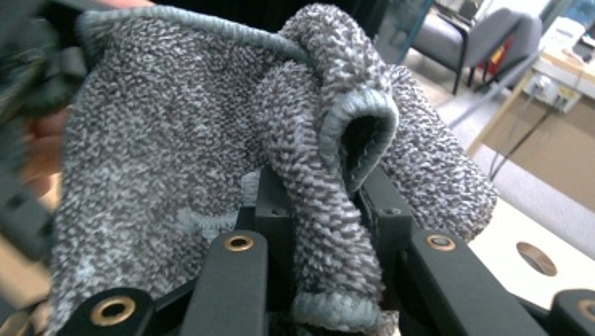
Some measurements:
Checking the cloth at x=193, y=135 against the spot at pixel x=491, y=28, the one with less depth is the cloth at x=193, y=135.
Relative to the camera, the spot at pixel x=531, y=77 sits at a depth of 1.317 m.
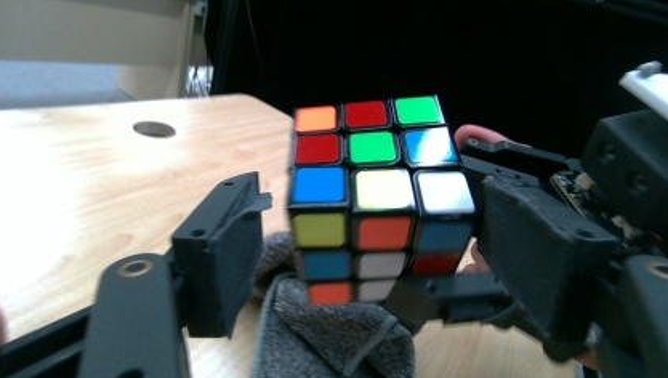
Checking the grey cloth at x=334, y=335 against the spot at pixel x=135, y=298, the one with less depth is the spot at pixel x=135, y=298.
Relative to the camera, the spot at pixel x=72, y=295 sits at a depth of 0.221 m.
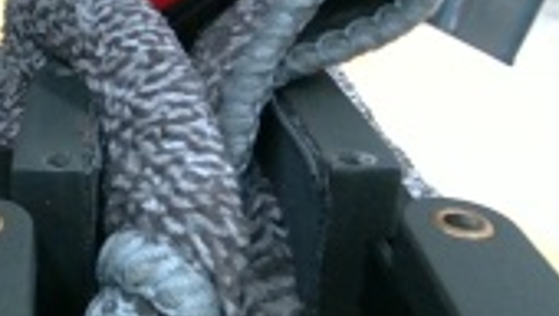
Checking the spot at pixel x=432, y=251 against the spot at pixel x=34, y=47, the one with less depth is the spot at pixel x=432, y=251.
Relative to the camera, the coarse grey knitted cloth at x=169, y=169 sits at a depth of 0.076 m.
